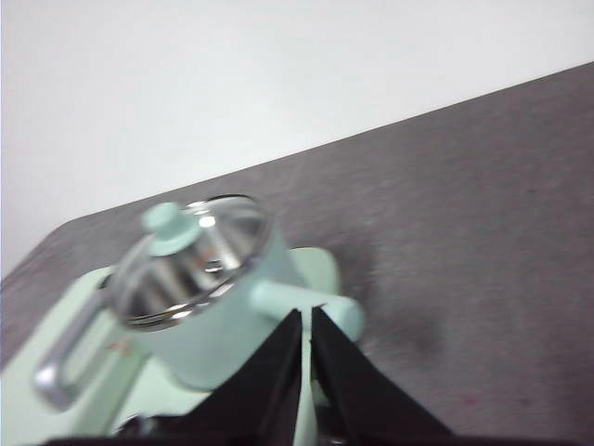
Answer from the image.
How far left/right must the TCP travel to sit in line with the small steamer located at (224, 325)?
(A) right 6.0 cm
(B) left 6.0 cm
(B) left 6.0 cm
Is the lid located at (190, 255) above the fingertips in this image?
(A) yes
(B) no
(A) yes
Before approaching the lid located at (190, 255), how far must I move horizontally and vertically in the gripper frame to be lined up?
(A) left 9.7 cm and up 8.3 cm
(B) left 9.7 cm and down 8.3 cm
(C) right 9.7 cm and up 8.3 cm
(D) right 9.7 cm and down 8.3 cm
(B) left 9.7 cm and down 8.3 cm
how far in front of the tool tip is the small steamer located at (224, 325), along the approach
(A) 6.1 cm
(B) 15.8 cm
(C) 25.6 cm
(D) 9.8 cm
(B) 15.8 cm
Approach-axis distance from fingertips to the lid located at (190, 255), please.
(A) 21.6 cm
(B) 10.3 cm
(A) 21.6 cm
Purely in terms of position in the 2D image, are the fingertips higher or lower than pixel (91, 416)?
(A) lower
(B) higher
(B) higher
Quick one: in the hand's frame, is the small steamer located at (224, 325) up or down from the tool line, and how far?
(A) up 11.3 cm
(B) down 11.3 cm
(B) down 11.3 cm
